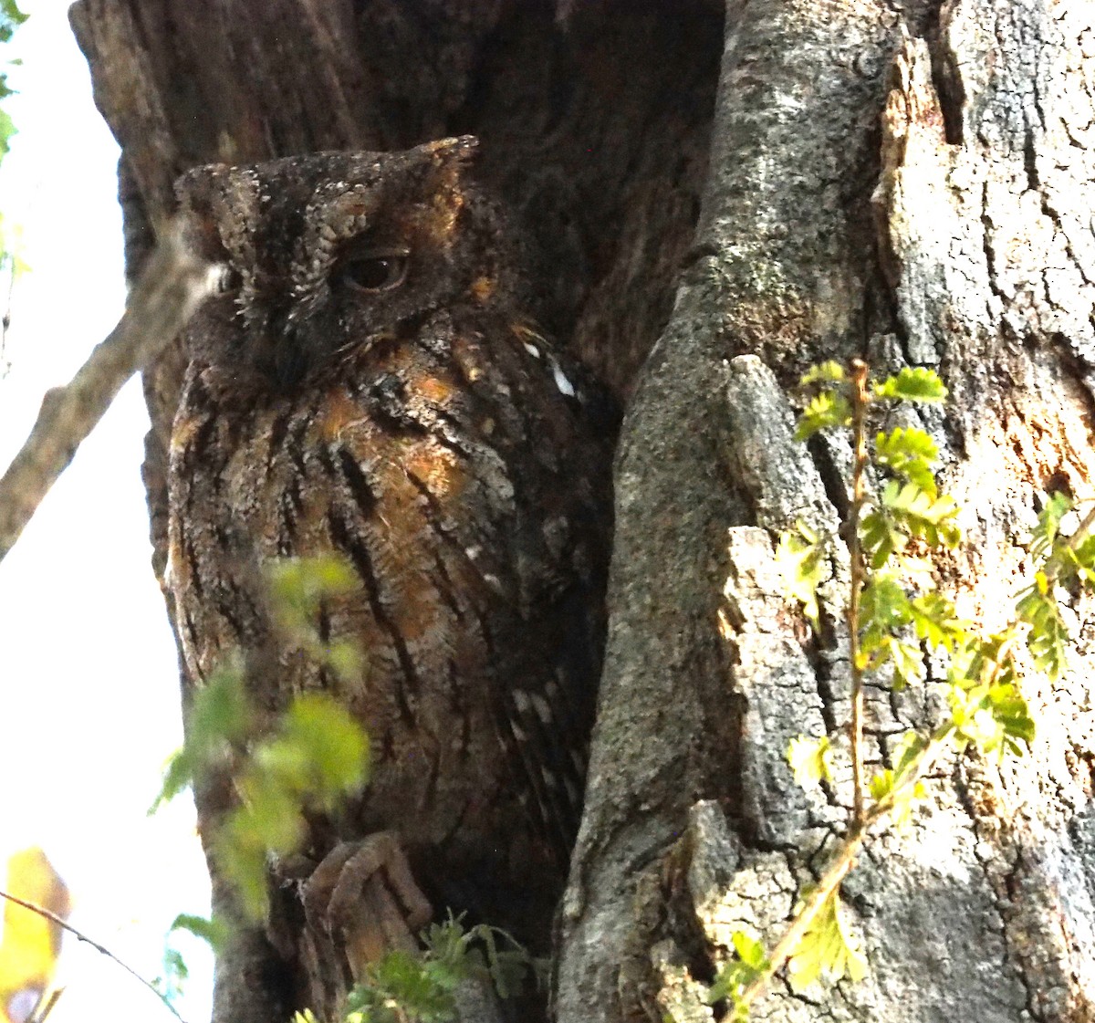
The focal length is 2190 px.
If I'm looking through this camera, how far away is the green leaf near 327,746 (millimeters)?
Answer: It's about 481 millimeters away.
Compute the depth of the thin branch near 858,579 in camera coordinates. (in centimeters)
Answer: The thin branch near 858,579 sits about 41.5 centimeters away.
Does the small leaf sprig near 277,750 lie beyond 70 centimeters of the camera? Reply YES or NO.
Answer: NO
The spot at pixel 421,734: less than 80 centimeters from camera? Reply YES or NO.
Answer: YES
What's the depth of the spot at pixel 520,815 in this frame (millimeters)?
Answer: About 614 millimeters.
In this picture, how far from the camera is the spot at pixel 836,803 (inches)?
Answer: Roughly 17.6 inches.
